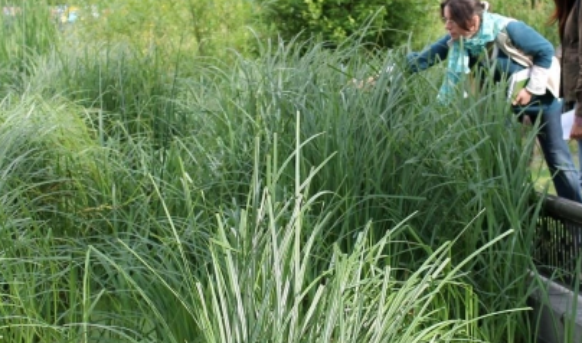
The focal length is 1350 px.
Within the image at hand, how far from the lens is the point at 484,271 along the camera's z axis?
4.98 meters

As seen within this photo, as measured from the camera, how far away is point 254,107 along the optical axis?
569cm

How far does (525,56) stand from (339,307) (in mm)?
4187

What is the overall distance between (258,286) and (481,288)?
6.78 feet

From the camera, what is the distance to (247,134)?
215 inches

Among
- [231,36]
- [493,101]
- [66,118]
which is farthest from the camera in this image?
[231,36]

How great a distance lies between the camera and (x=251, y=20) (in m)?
12.3

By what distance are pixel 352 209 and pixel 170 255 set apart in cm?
67

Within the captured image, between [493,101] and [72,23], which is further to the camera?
[72,23]

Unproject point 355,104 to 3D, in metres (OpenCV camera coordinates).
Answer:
(0.25, -0.26, 5.31)

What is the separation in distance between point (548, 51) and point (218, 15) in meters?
5.07

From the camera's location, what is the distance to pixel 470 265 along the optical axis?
16.3ft

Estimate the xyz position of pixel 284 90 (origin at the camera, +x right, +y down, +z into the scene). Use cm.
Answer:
(-3, -34, 560)

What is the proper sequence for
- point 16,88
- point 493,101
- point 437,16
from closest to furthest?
point 493,101, point 16,88, point 437,16

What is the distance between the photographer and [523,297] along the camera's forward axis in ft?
16.1

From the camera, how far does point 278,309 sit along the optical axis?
9.33ft

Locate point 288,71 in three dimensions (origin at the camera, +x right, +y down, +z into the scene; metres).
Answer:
(-0.01, -0.44, 6.00)

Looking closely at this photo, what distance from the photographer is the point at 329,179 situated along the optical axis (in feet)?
16.4

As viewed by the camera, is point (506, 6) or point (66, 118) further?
point (506, 6)

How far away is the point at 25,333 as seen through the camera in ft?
14.4

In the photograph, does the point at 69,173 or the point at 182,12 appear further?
the point at 182,12

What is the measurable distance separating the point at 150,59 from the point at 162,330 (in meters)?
4.61

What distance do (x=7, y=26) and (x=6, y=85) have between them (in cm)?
293
